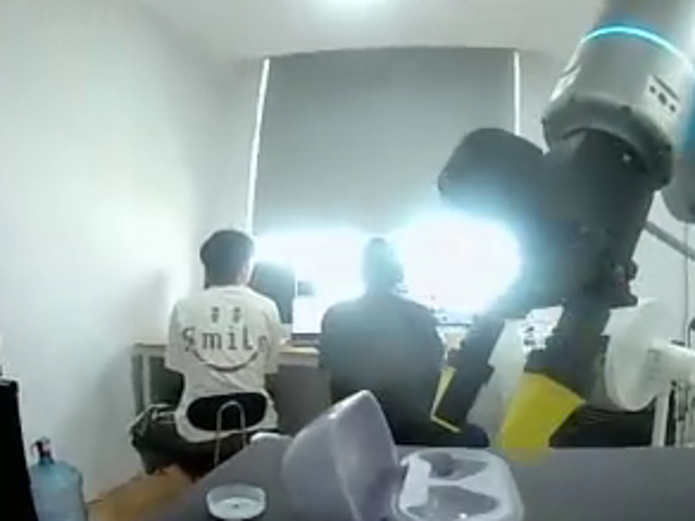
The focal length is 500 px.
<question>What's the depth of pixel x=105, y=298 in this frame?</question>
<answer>221.4 centimetres</answer>
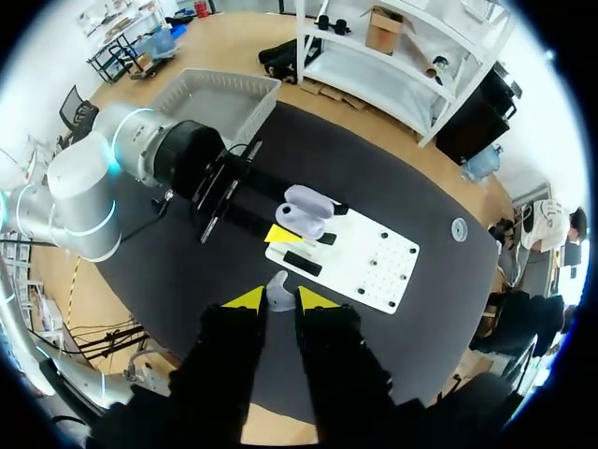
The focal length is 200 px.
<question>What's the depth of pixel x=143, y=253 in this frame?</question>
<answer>37.2 centimetres</answer>
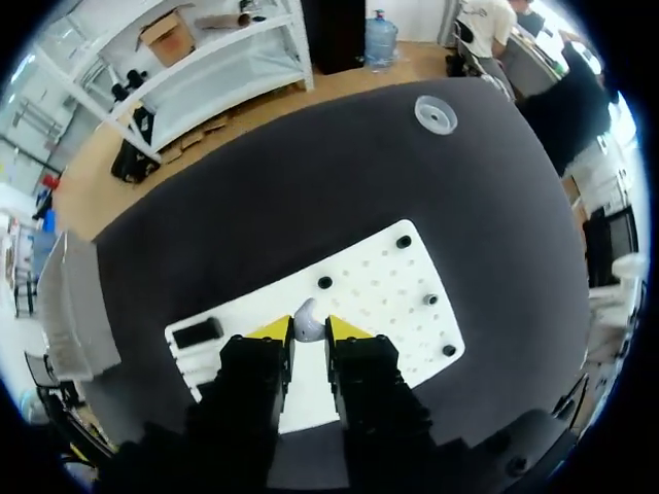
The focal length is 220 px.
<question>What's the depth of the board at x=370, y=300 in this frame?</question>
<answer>18.7 centimetres</answer>
